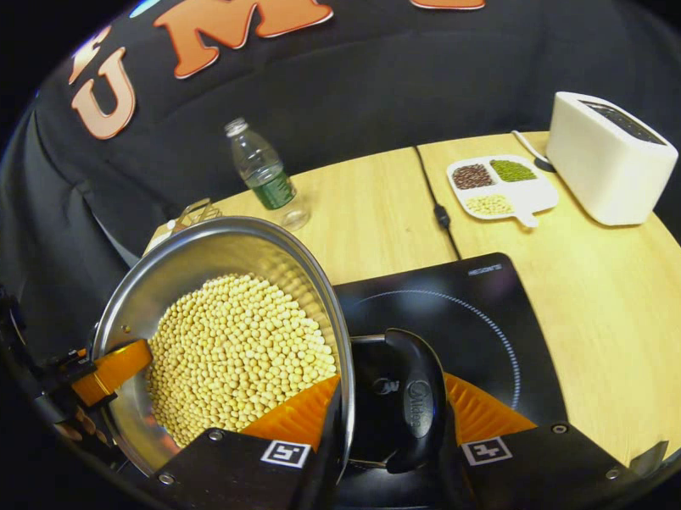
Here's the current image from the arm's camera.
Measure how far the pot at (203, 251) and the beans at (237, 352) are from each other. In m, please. 0.100 m
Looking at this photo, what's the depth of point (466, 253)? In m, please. 0.311 m
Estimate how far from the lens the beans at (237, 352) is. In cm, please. 18.9 cm
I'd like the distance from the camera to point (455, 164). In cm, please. 42.2 cm
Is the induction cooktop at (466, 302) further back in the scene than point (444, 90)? No
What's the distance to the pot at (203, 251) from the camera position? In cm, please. 22.1 cm
